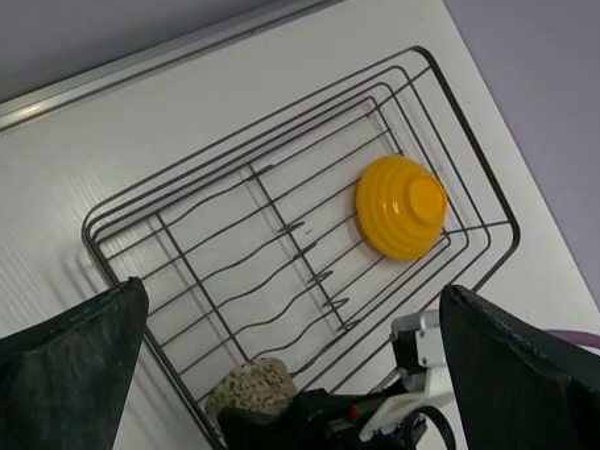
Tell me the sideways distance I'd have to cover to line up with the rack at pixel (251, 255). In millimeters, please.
60 millimeters to the left
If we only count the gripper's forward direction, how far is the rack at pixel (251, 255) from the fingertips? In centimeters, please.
~23.9 centimeters
